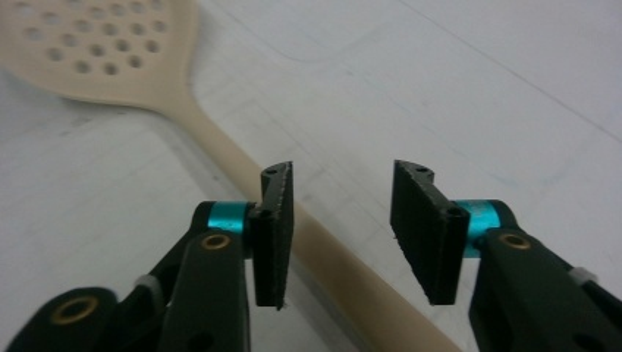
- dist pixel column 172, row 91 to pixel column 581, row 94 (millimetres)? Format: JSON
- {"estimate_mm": 240}
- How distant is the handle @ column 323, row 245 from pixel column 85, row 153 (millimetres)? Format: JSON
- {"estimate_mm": 128}
